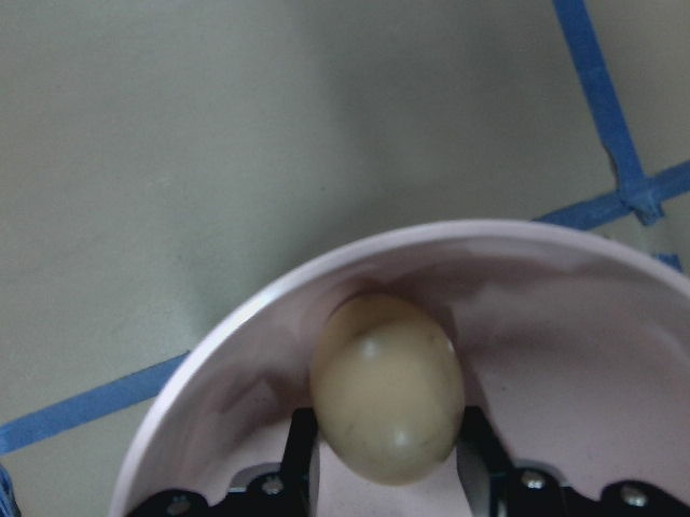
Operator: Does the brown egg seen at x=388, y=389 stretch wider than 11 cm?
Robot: No.
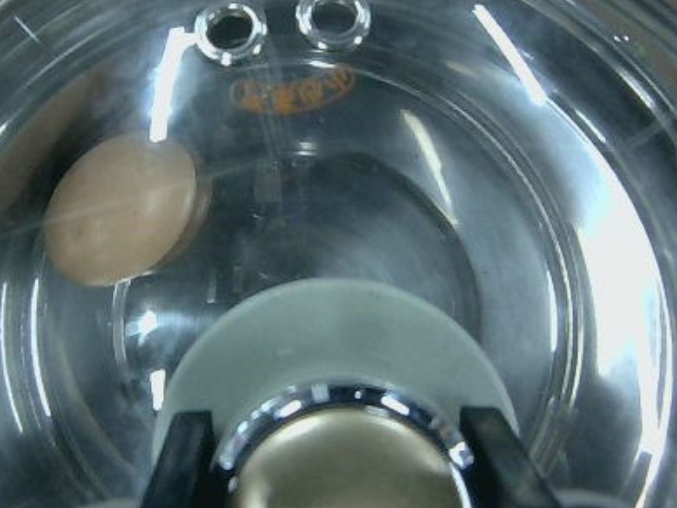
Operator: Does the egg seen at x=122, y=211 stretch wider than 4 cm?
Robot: Yes.
